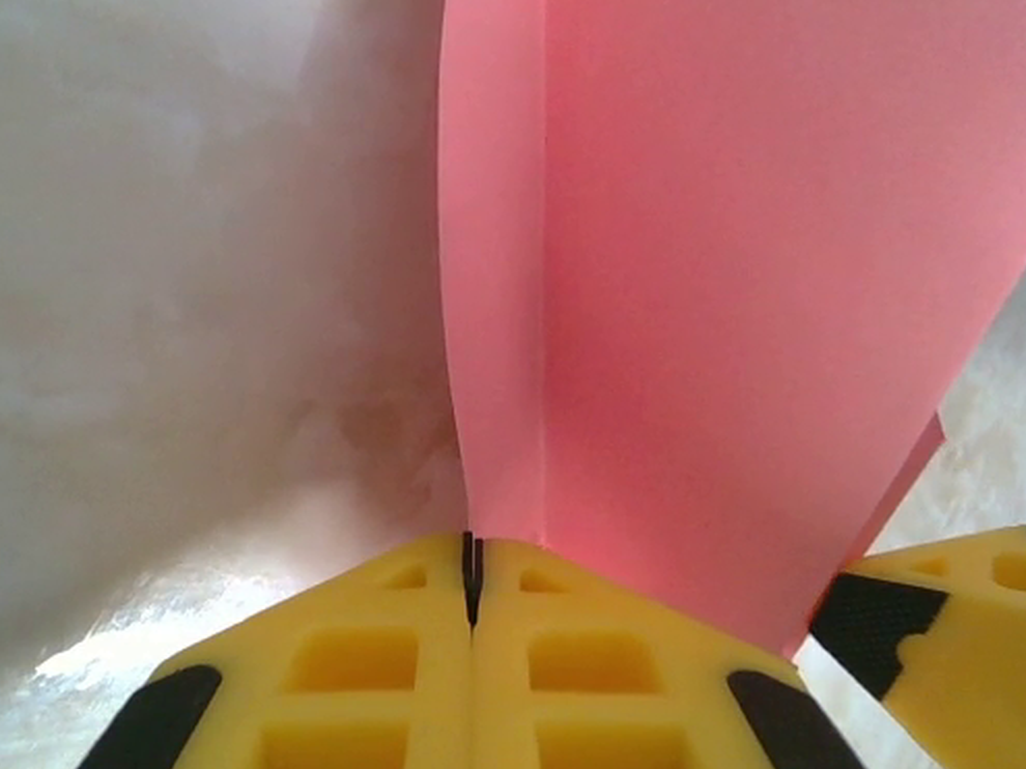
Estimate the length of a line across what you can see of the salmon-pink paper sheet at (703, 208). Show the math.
True size ≈ 7.4 cm
Edges: (441, 105), (989, 321)
Size in pixels = √((989 − 441)² + (321 − 105)²) = 589 px
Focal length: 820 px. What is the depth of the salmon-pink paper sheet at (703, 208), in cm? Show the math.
Depth = focal length × true size ÷ size in pixels = 820 × 7.4 ÷ 589 = 10.3 cm
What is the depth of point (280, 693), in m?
0.061
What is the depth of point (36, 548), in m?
0.086
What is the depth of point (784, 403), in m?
0.109
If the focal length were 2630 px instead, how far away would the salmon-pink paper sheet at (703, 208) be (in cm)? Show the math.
Depth = focal length × true size ÷ size in pixels = 2630 × 7.4 ÷ 589 = 33.0 cm
